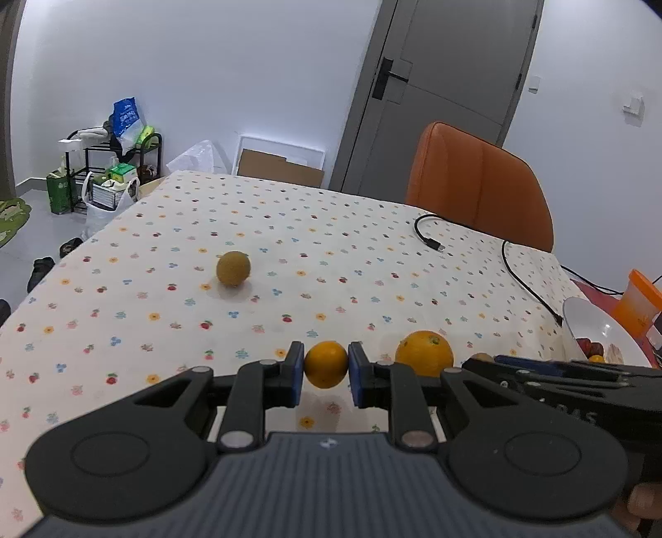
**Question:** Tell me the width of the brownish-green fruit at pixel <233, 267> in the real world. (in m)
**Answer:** 0.025 m

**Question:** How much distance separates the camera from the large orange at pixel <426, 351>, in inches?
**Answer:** 7.0 in

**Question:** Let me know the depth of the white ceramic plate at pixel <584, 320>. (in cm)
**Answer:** 28.8 cm

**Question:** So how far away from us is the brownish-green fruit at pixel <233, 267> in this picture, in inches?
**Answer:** 8.6 in

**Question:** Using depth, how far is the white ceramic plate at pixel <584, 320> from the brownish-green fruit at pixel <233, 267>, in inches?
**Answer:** 16.1 in

